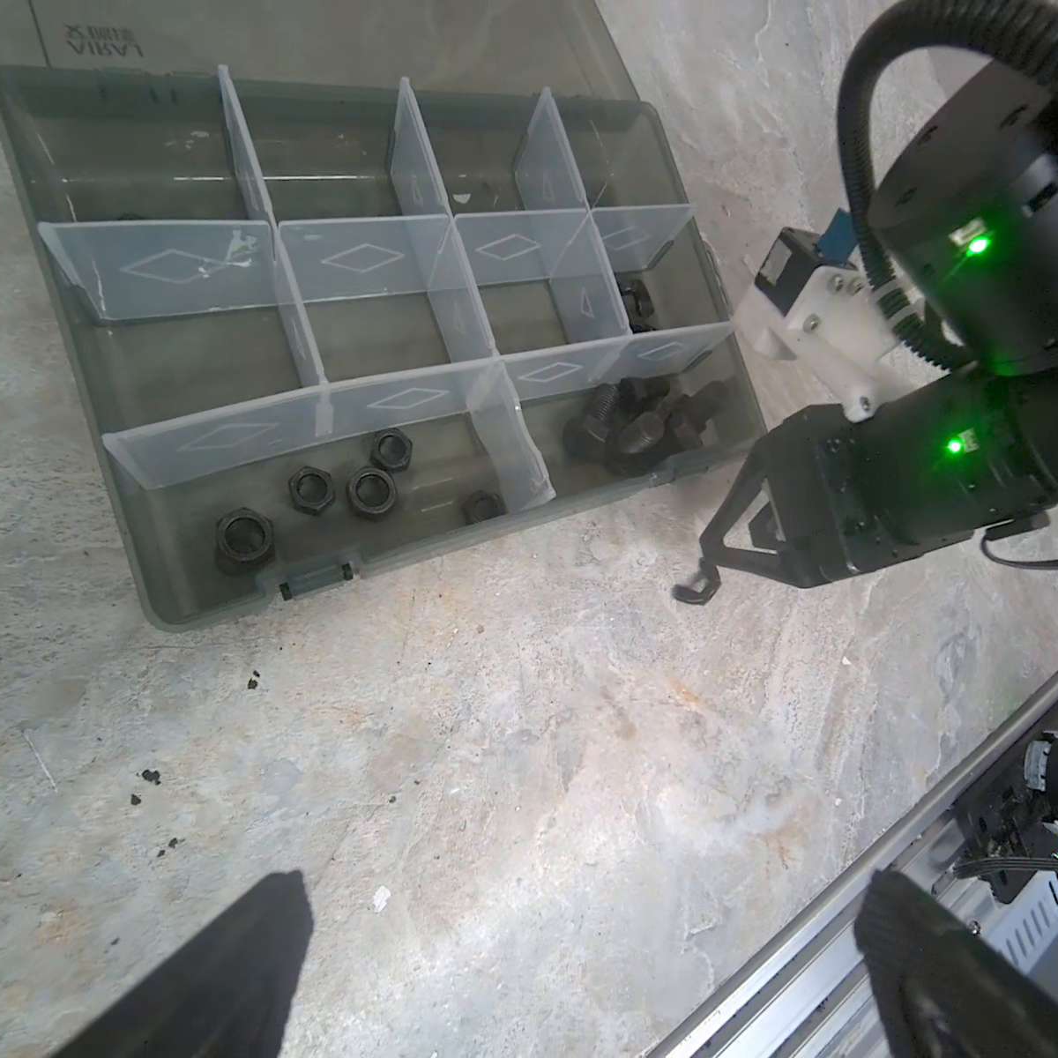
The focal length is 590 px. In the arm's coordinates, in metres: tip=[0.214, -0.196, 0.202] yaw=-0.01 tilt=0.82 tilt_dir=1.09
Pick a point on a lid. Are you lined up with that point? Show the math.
Lid: pixel (517, 46)
Going straight down, the gripper lands at: (404, 775)
Offset right in the image ≈ 0.037 m
Offset up in the image ≈ 0.396 m
Image right, in the arm's axes = (cos(yaw), sin(yaw)) = (cos(-0.01), sin(-0.01)) = (1.000, -0.010)
Image up, in the arm's axes = (-sin(yaw), cos(yaw)) = (0.010, 1.000)
Move = offset right × image right + offset up × image up = 0.037 × (1.000, -0.010) + 0.396 × (0.010, 1.000) = (0.041, 0.396) m
New position = tip + move = (0.214, -0.196) + (0.041, 0.396) = (0.255, 0.200) m
Length of the move = √(0.041² + 0.396²) = 0.398 m
Lined up (within 0.02 m)? 0.398 ≥ 0.02, so no
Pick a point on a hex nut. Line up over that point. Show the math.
Hex nut: pixel (310, 482)
Going straight down, the gripper lands at: (404, 775)
Offset right in the image ≈ -0.050 m
Offset up in the image ≈ 0.120 m
Image right, in the arm's axes = (cos(yaw), sin(yaw)) = (cos(-0.01), sin(-0.01)) = (1.000, -0.010)
Image up, in the arm's axes = (-sin(yaw), cos(yaw)) = (0.010, 1.000)
Move = offset right × image right + offset up × image up = -0.050 × (1.000, -0.010) + 0.120 × (0.010, 1.000) = (-0.049, 0.120) m
New position = tip + move = (0.214, -0.196) + (-0.049, 0.120) = (0.165, -0.076) m
Length of the move = √((-0.049)² + 0.120²) = 0.130 m
Lined up before the move (within 0.02 m)? 0.130 ≥ 0.02, so no
